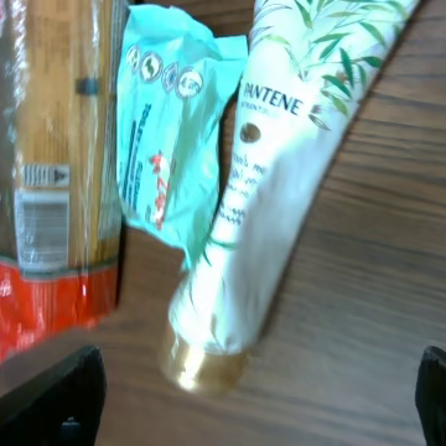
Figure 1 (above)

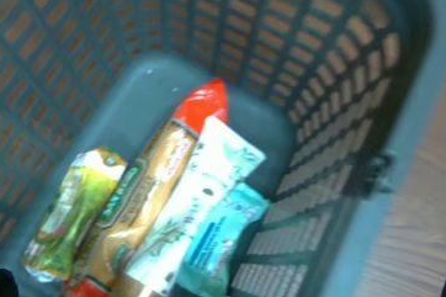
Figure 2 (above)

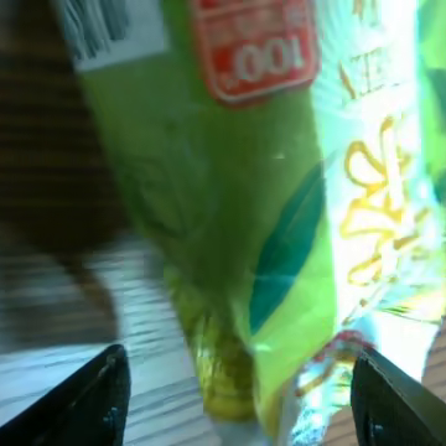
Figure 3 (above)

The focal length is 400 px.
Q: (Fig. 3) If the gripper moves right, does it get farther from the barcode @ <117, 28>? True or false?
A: True
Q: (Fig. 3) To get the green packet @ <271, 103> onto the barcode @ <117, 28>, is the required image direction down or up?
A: Up
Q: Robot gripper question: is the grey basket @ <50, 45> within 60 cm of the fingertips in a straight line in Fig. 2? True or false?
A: True
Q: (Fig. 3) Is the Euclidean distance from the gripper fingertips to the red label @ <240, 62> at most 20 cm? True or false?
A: True
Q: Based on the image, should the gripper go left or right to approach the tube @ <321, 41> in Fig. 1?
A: Right
